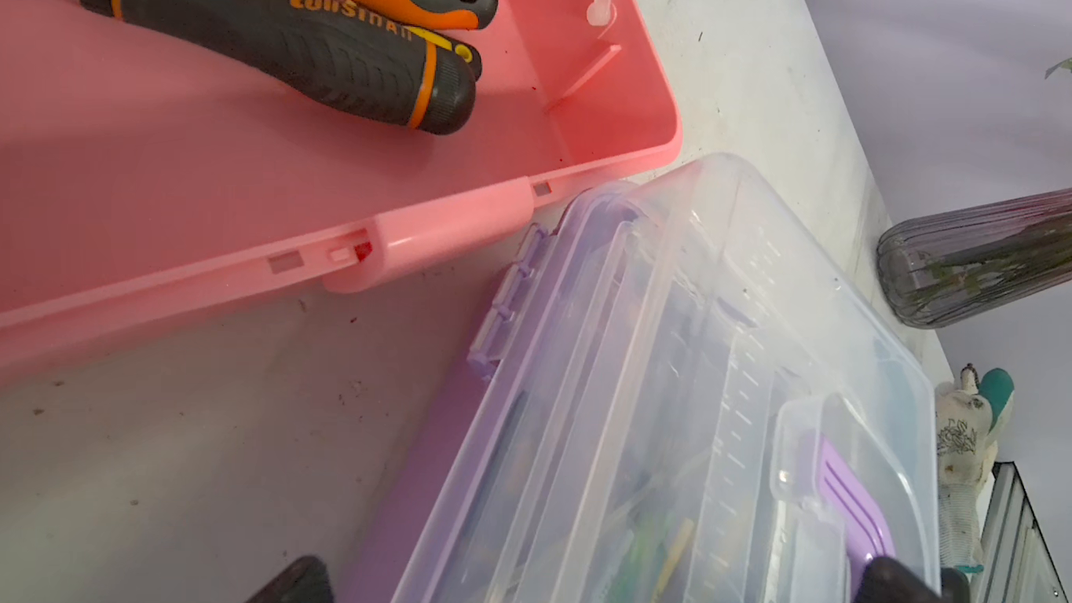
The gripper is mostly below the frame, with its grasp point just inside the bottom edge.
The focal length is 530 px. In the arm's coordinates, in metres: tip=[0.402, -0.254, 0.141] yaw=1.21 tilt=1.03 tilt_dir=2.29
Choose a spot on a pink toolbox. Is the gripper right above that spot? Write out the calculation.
Pink toolbox: at (103, 183)
Spot straight below the gripper: (388, 554)
Error right in the image ≈ -0.099 m
Error up in the image ≈ 0.096 m
Image right, in the arm's axes = (cos(yaw), sin(yaw)) = (cos(1.21), sin(1.21)) = (0.353, 0.936)
Image up, in the arm's axes = (-sin(yaw), cos(yaw)) = (-0.936, 0.353)
Move = error right * image right + error up * image up = -0.099 * (0.353, 0.936) + 0.096 * (-0.936, 0.353) = (-0.125, -0.059) m
Target = tip + move = (0.402, -0.254) + (-0.125, -0.059) = (0.277, -0.313) m
Distance to move = sqrt((-0.125)^2 + (-0.059)^2) = 0.138 m
Lined up (within 0.02 m)? 0.138 >= 0.02, so no
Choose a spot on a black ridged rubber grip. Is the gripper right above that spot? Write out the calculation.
Black ridged rubber grip: at (327, 45)
Spot straight below the gripper: (388, 554)
Error right in the image ≈ -0.055 m
Error up in the image ≈ 0.149 m
Image right, in the arm's axes = (cos(yaw), sin(yaw)) = (cos(1.21), sin(1.21)) = (0.353, 0.936)
Image up, in the arm's axes = (-sin(yaw), cos(yaw)) = (-0.936, 0.353)
Move = error right * image right + error up * image up = -0.055 * (0.353, 0.936) + 0.149 * (-0.936, 0.353) = (-0.159, 0.001) m
Target = tip + move = (0.402, -0.254) + (-0.159, 0.001) = (0.243, -0.253) m
Distance to move = sqrt((-0.159)^2 + 0.001^2) = 0.159 m
Lined up (within 0.02 m)? 0.159 >= 0.02, so no
